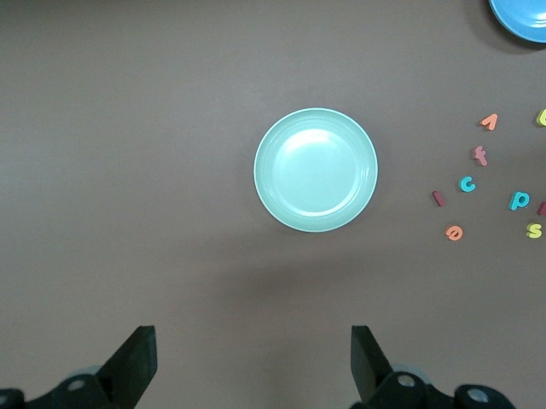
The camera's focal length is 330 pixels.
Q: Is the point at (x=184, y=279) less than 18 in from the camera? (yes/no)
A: no
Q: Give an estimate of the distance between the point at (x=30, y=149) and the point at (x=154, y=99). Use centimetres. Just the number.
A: 23.4
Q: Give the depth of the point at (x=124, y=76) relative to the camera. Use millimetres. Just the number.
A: 536
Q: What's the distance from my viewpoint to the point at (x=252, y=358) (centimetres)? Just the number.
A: 60.4
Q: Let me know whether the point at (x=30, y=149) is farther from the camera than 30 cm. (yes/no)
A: yes
